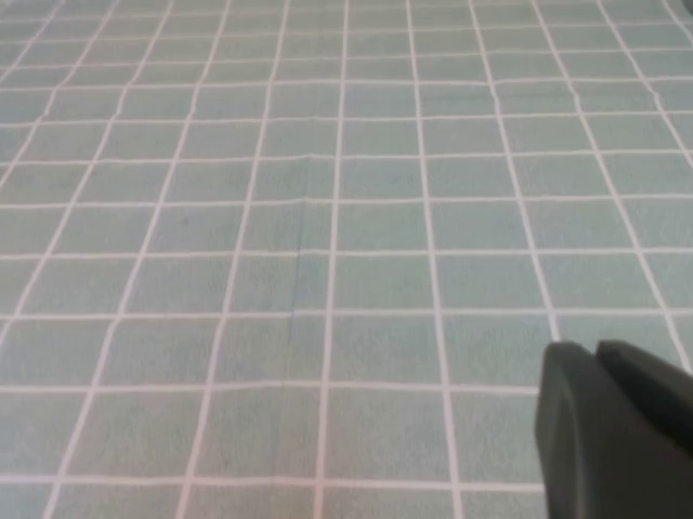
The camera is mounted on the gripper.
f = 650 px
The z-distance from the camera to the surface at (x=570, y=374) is 10 centimeters.
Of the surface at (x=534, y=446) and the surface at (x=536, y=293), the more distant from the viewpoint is the surface at (x=536, y=293).
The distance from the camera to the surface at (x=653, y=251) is 33 centimeters.
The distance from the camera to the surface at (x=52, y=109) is 45 centimeters.
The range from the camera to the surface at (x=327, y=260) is 33 centimeters.
